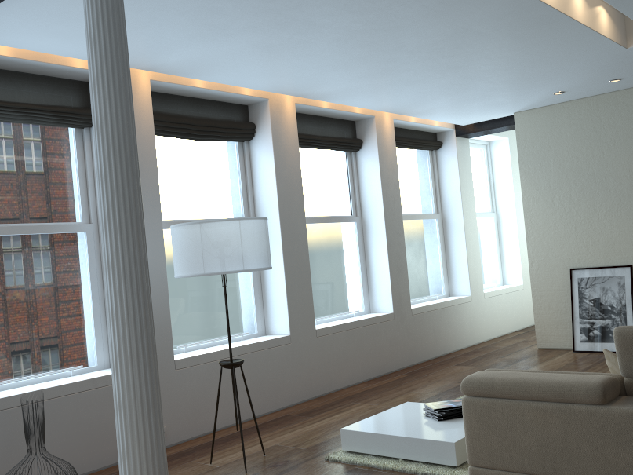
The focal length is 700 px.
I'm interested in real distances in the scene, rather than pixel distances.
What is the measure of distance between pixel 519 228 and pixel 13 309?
8.27 m

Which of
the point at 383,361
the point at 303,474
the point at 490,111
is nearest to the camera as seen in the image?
the point at 303,474

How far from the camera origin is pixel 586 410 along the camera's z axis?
11.1 feet

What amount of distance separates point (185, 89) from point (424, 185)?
4525 millimetres

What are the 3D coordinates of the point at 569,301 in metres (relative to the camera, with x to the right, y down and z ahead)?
(3.07, 0.78, 8.61)

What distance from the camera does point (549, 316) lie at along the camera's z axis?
8.77 metres

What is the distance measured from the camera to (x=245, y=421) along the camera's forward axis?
20.4 ft

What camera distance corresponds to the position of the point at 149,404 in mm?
2562

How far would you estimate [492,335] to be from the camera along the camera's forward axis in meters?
10.1

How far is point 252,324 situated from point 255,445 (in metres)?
1.67

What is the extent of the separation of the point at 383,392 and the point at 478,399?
328 centimetres

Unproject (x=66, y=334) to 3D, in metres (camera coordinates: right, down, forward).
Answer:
(-1.93, 0.74, 5.28)

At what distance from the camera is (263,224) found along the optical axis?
15.9ft

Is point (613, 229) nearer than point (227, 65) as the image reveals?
No

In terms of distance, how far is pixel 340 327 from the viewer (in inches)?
291

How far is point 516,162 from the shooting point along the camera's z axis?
1131 cm

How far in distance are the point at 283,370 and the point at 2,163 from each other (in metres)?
3.15

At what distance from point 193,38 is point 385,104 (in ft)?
10.7

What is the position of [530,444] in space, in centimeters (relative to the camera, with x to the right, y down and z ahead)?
(109, 105, 358)

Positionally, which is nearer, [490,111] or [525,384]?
[525,384]

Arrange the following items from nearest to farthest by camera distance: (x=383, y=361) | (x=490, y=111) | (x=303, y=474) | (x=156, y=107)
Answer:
(x=303, y=474) < (x=156, y=107) < (x=383, y=361) < (x=490, y=111)

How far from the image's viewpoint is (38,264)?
203 inches

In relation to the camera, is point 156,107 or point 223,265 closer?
point 223,265
